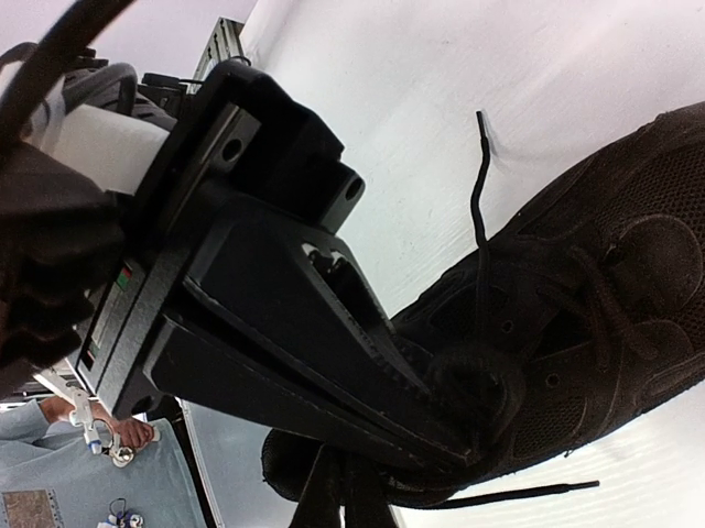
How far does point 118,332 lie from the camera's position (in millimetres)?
81

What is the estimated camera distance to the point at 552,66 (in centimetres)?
16.0

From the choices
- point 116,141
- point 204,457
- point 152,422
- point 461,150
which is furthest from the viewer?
point 152,422

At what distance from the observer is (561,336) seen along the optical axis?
98mm

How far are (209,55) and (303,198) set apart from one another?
55.2 cm

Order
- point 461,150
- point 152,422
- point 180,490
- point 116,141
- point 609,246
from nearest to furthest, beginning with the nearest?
1. point 116,141
2. point 609,246
3. point 461,150
4. point 180,490
5. point 152,422

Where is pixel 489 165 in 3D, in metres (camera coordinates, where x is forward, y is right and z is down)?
(0.197, 0.081, -0.056)

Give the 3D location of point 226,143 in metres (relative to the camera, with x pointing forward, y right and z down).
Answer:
(0.084, -0.028, -0.029)

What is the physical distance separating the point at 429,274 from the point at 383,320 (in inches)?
5.07

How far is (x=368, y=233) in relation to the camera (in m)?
0.28

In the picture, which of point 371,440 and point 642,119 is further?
point 642,119

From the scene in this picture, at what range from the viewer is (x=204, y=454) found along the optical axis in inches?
24.25

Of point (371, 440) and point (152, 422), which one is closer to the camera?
point (371, 440)

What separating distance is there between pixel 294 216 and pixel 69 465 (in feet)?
3.23

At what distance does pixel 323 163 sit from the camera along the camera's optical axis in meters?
0.11

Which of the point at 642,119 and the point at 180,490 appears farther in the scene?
the point at 180,490

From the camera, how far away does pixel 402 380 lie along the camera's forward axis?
8.1 centimetres

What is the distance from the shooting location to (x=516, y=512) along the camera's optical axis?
17.7 centimetres

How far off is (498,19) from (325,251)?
188 millimetres

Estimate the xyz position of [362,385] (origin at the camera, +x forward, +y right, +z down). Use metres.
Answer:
(0.078, 0.004, 0.026)

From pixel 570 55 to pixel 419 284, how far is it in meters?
0.17

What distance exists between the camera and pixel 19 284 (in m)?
0.03

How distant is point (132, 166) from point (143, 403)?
63 millimetres
